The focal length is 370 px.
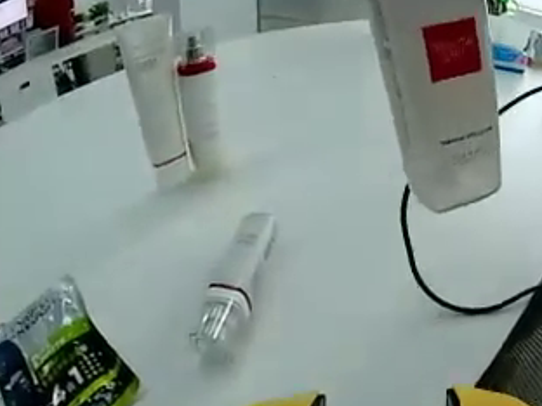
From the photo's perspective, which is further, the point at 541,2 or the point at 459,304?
the point at 541,2

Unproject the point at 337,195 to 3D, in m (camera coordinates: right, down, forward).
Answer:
(0.065, -0.008, 0.356)

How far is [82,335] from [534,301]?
0.352 m

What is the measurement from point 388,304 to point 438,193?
0.526ft

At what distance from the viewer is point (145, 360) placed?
0.229m

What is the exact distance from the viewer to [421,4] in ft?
0.237

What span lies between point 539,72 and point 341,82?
0.623 meters

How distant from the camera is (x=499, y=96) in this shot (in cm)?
58.4

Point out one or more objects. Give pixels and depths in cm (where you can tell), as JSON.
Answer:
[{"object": "fallen clear-capped bottle", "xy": [231, 283]}, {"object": "red label", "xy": [435, 72], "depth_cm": 8.0}, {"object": "tabletop", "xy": [330, 101], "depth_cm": 57.6}]

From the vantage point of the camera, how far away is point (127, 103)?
0.716 m

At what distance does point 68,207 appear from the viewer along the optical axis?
0.407 m

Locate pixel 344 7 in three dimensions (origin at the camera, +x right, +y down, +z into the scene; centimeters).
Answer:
(51.2, -164.0, 272.9)

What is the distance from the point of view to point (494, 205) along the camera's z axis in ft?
1.031

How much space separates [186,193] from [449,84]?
339mm

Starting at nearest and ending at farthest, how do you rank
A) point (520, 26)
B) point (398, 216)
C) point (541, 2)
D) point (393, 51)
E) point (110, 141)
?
point (393, 51), point (398, 216), point (110, 141), point (520, 26), point (541, 2)

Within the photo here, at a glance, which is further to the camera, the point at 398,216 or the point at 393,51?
the point at 398,216

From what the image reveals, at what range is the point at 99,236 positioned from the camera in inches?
13.77

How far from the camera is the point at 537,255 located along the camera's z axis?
250mm
